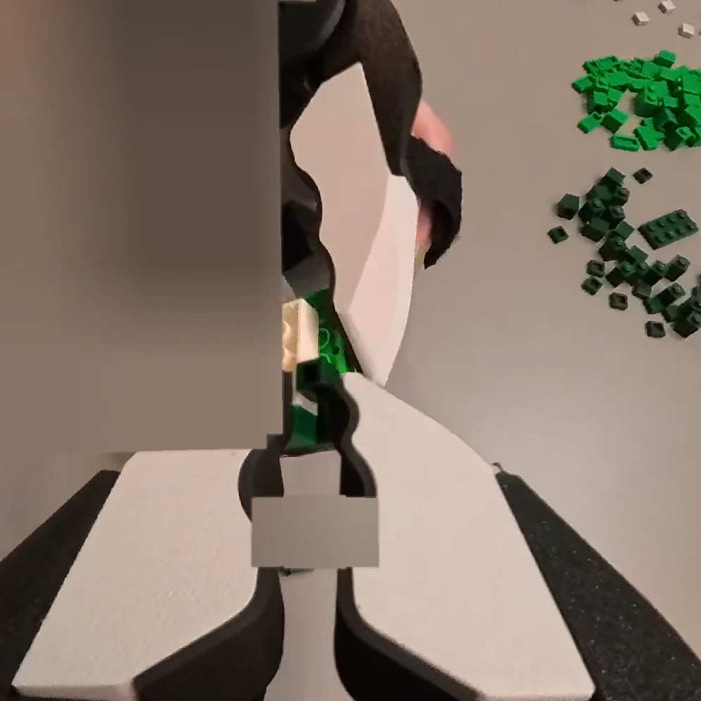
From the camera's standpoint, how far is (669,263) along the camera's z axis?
1.059ft

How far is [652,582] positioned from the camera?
0.798 feet

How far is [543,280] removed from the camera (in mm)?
309

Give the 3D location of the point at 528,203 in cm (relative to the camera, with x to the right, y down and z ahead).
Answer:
(9.5, -7.7, 33.3)

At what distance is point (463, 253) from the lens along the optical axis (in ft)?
1.01

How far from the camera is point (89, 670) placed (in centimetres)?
5.8

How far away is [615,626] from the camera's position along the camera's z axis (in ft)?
0.23

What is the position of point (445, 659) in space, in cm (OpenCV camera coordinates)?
(1.1, 3.6, 6.3)

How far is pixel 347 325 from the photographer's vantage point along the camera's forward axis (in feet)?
0.50

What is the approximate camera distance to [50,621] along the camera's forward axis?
64 millimetres

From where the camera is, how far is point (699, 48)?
0.43 meters
